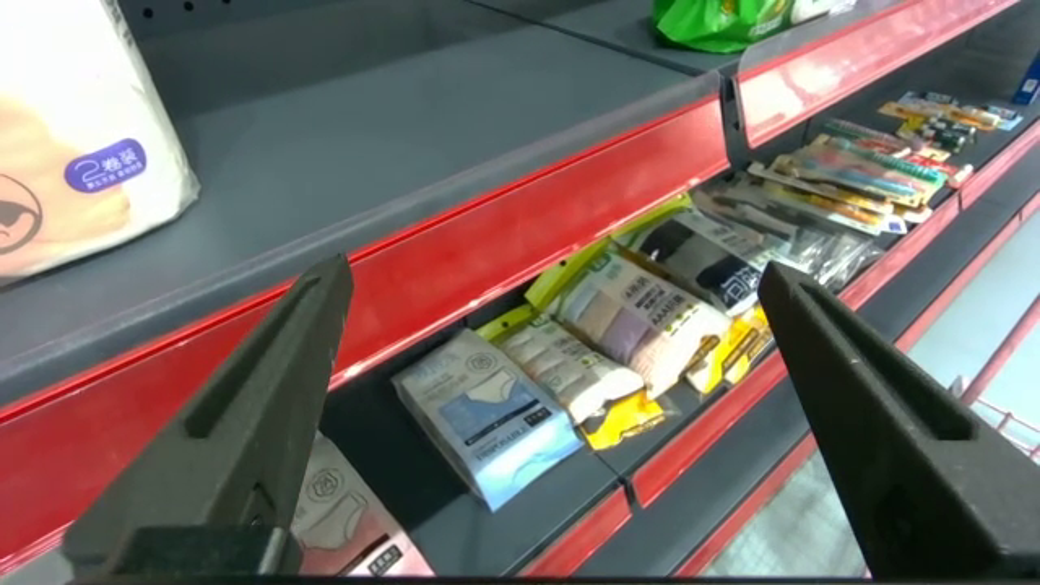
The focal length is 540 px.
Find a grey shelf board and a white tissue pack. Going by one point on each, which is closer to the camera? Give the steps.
Grey shelf board: pixel (363, 108), depth ≈ 27.4 cm
White tissue pack: pixel (493, 420), depth ≈ 57.0 cm
Depths: 27.4 < 57.0
Closer to the camera: grey shelf board
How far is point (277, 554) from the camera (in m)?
0.064
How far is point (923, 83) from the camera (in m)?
1.239
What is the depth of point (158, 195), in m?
0.195
